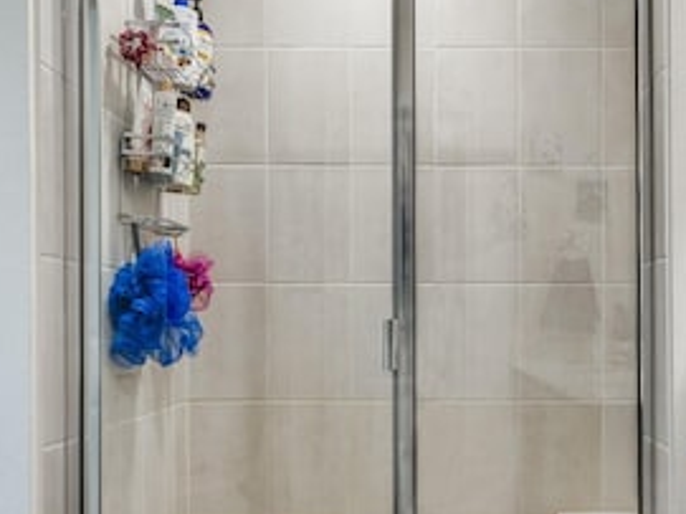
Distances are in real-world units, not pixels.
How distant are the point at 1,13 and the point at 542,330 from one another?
1231mm

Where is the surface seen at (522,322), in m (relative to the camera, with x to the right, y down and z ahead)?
(0.40, 0.15, 1.86)

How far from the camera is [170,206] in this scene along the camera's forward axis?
199 centimetres

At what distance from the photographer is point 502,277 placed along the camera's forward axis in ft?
6.09

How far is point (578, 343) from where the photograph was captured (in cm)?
182

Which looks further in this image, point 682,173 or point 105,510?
point 105,510

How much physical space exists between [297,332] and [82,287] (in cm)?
46

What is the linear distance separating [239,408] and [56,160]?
664 millimetres

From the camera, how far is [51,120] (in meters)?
1.77

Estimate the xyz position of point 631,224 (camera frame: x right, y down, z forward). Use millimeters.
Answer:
(609, -69, 1768)

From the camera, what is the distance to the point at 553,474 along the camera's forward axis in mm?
1930

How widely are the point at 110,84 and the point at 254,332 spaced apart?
611 mm

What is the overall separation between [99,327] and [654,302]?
45.1 inches

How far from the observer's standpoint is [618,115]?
1.79m

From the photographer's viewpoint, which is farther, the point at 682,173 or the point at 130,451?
the point at 130,451

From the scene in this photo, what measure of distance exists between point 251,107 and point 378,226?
1.31ft

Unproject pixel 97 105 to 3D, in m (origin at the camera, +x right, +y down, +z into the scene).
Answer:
(-0.51, -0.31, 1.89)

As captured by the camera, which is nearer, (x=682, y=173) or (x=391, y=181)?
(x=682, y=173)

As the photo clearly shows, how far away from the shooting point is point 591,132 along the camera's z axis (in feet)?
6.00

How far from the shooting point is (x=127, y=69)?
194 centimetres

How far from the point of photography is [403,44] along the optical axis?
1.86 meters
